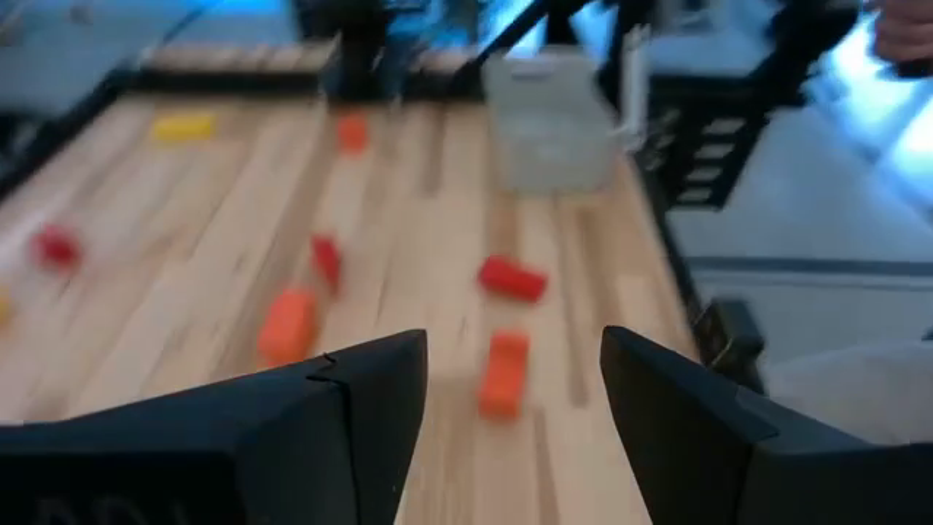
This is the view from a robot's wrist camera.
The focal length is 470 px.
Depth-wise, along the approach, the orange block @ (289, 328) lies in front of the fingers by 9.7 inches.
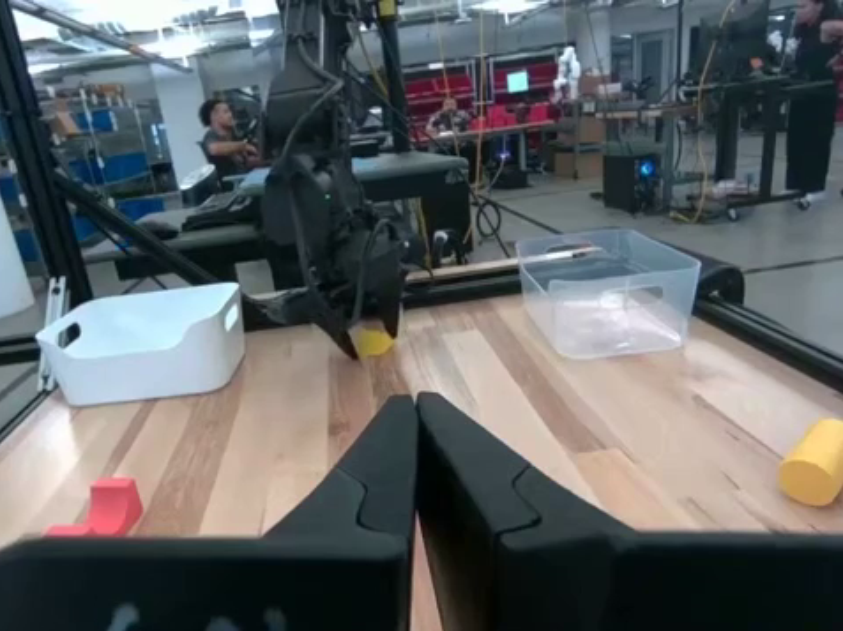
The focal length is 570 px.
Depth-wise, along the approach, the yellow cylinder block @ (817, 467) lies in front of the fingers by 7.2 inches.
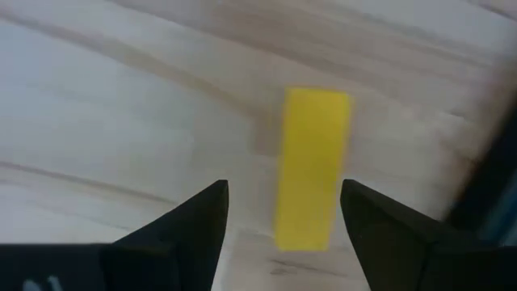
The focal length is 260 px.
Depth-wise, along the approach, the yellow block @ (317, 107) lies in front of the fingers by 0.7 inches.
